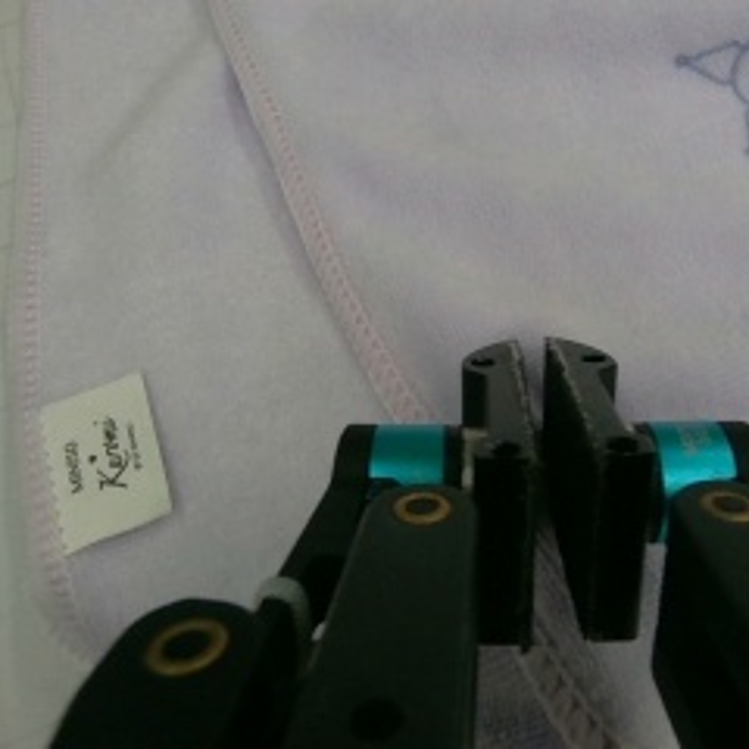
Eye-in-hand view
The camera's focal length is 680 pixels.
Q: I need the width of the small white label. (Unit: centimetres) No need to be exact. Tell me briefly.
A: The true width of the small white label is 2 cm.
